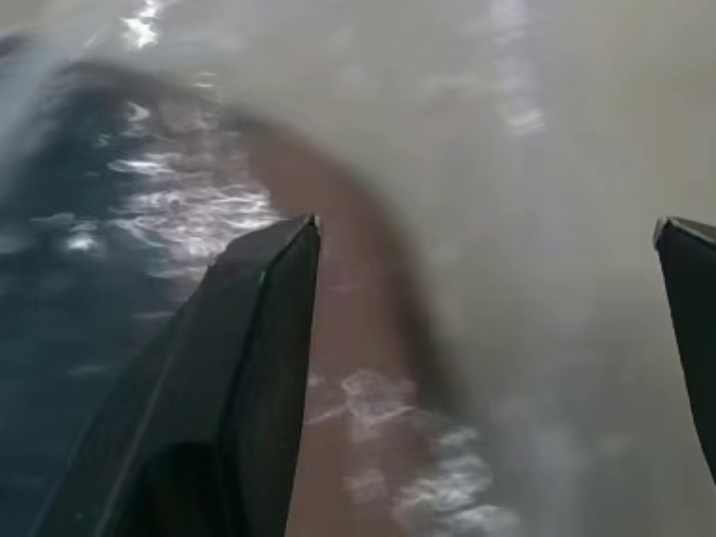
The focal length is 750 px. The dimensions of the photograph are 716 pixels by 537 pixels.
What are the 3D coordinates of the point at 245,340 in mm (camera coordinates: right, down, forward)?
(-10, 7, 71)

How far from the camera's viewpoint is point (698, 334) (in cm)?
8.7

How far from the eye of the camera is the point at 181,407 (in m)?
0.065

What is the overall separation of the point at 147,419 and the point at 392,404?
0.058 metres

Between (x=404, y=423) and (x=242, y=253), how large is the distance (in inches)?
1.75

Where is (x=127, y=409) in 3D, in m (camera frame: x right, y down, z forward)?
(-0.020, 0.012, 0.067)

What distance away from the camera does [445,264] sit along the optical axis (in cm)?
12.6

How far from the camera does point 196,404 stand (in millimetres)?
65

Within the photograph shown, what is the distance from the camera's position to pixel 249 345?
0.071m

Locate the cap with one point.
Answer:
(112, 319)

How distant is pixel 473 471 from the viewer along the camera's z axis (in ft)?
0.353

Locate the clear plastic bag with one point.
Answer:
[390, 91]

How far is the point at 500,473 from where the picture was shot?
105 millimetres

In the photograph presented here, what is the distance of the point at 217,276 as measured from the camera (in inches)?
3.15
